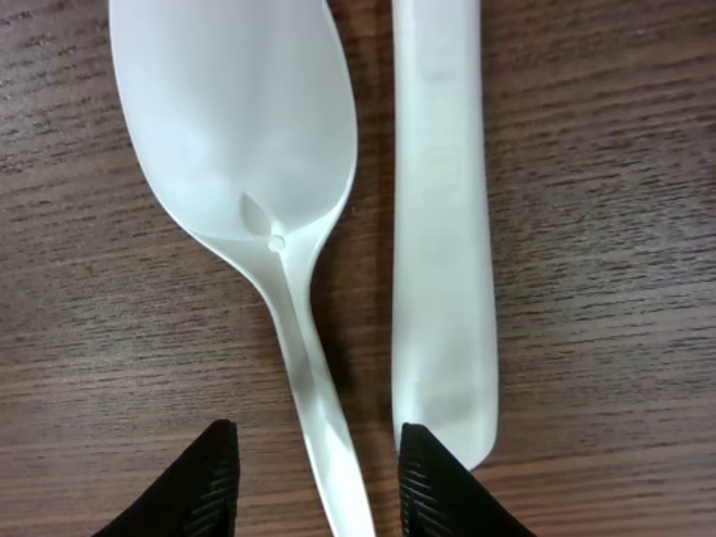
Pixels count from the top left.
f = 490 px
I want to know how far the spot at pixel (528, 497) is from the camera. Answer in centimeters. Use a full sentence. Looking through the camera, the spot at pixel (528, 497) is about 12.7 cm away.
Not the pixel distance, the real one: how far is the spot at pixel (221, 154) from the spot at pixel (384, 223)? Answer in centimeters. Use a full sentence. The segment joining the spot at pixel (221, 154) and the spot at pixel (384, 223) has a length of 3.1 cm.
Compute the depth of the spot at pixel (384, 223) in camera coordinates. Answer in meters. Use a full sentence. The camera is separated from the spot at pixel (384, 223) by 0.090 m.
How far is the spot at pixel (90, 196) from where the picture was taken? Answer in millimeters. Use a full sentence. Relative to the camera, the spot at pixel (90, 196) sits at a depth of 86 mm.
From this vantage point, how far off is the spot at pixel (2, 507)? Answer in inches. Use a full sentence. Relative to the camera, the spot at pixel (2, 507) sits at a depth of 5.1 in.
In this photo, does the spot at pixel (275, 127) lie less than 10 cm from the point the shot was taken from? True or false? true
